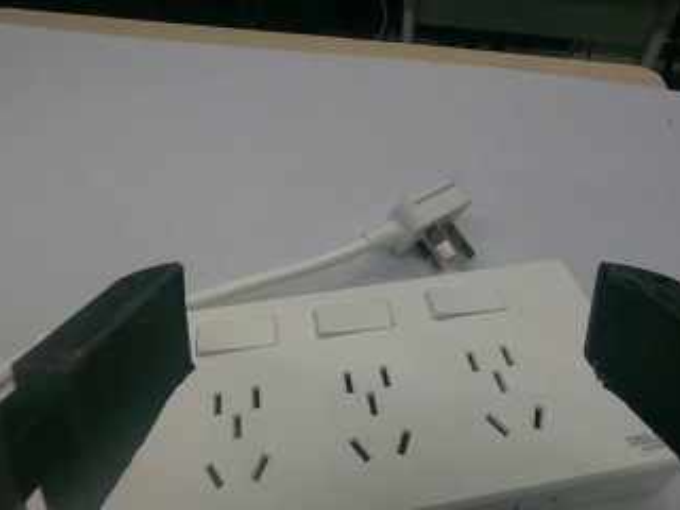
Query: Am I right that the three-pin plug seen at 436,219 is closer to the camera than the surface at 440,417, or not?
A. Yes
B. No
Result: B
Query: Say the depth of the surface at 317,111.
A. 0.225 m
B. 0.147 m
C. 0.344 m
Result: C
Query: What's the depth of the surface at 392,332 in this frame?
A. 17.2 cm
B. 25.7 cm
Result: A
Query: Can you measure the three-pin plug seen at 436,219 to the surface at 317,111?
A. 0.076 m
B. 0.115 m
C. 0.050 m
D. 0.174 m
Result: D
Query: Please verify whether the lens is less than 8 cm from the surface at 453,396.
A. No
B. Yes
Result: A
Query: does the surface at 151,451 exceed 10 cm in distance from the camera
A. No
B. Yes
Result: B
